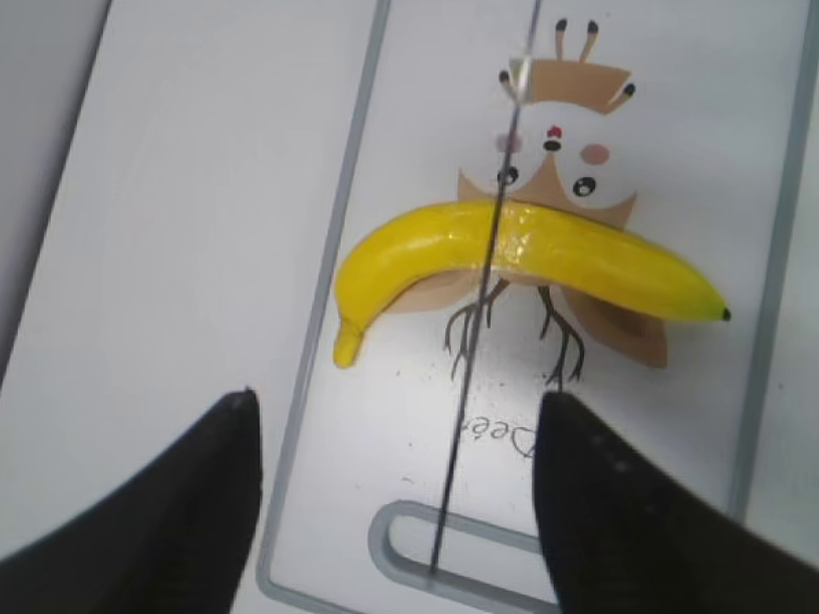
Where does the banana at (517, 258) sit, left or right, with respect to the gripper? Right.
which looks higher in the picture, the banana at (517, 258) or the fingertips The banana at (517, 258).
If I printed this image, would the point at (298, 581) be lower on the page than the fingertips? Yes.
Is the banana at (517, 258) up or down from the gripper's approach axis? Down.
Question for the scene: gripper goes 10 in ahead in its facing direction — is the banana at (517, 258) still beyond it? No.
